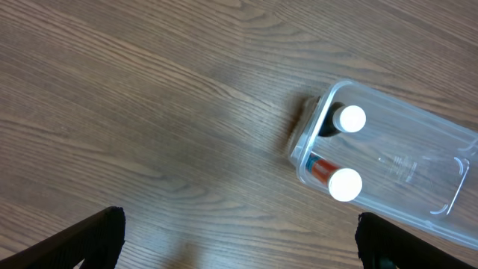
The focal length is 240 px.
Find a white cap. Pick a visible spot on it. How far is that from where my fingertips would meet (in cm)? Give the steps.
Where the fingertips would meet: at (237, 221), depth ~ 9.5 cm
White cap: at (346, 179), depth ~ 24.1 cm
Ahead = object depth - fingertip depth = 24.1 - 9.5 = 14.6 cm
Right of the fingertips ~ 10.7 cm
Down from the fingertips ~ 1.1 cm
Straight-line distance = sqrt(ahead**2 + right**2 + down**2) = sqrt(14.6**2 + 10.7**2 + 1.1**2) = 18.1 cm
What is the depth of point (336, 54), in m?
0.374
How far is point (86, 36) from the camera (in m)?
0.347
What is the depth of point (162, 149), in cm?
36.6
